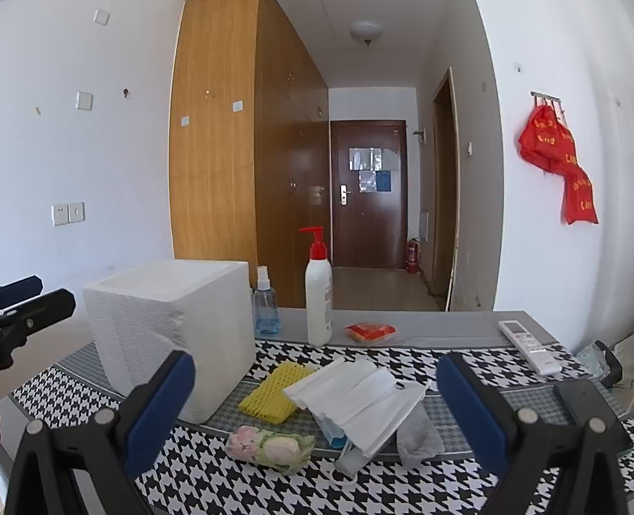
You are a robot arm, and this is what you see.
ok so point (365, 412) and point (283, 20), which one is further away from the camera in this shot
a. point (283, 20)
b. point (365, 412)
a

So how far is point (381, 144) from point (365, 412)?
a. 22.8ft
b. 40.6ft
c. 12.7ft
c

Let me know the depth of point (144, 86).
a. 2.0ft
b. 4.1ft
b

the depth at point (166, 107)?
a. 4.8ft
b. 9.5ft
a

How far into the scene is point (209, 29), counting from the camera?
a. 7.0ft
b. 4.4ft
b

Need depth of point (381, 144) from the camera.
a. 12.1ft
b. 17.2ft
a

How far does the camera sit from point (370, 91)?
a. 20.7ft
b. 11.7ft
b

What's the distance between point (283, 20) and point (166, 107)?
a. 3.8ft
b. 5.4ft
a

